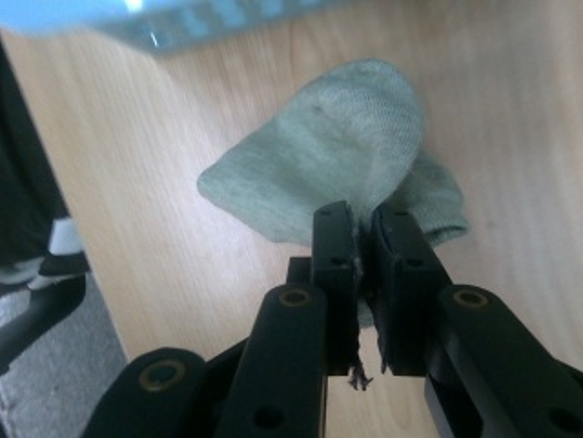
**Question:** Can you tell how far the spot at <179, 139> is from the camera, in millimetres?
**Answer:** roughly 180 millimetres

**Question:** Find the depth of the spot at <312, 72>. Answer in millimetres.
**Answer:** roughly 171 millimetres

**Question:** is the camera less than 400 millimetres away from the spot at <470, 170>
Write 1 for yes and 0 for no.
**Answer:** 1

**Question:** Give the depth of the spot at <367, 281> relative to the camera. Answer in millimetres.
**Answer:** roughly 98 millimetres

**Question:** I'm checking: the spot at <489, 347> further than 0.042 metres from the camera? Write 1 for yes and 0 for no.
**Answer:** 1

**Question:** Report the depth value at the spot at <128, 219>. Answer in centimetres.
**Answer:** roughly 19 centimetres

